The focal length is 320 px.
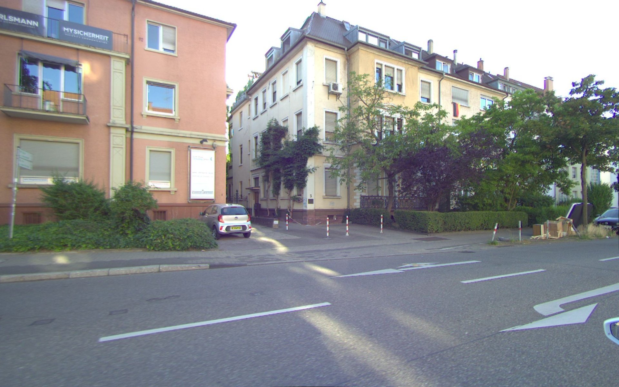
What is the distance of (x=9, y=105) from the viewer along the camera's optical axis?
40.4 ft

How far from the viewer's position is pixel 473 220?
17.6m

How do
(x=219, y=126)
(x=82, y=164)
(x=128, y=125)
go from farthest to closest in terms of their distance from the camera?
(x=219, y=126) → (x=128, y=125) → (x=82, y=164)

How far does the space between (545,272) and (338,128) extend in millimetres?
12655

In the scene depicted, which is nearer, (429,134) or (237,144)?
(429,134)

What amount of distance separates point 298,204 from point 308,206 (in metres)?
1.25

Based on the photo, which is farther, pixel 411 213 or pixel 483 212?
pixel 483 212

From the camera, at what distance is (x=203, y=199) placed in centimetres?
1752

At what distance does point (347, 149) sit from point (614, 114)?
43.9ft

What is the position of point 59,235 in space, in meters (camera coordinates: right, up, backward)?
(-7.70, -1.18, -9.68)

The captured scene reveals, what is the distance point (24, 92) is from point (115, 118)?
3.32 meters

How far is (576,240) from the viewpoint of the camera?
13.7 meters

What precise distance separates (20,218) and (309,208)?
14.3 metres

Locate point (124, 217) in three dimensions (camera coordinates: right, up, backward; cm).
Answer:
(-633, -70, -1075)

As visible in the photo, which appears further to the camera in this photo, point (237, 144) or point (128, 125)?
point (237, 144)

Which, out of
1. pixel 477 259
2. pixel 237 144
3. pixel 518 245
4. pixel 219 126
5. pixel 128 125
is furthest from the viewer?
pixel 237 144

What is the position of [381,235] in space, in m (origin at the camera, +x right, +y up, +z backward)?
(3.20, -1.75, -14.53)

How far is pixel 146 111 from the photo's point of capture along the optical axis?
1622cm

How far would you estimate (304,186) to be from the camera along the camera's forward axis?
20.8m

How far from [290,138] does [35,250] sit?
629 inches

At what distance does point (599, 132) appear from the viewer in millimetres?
15171

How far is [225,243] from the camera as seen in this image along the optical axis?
12.1 m

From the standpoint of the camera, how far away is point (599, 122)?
1524 centimetres
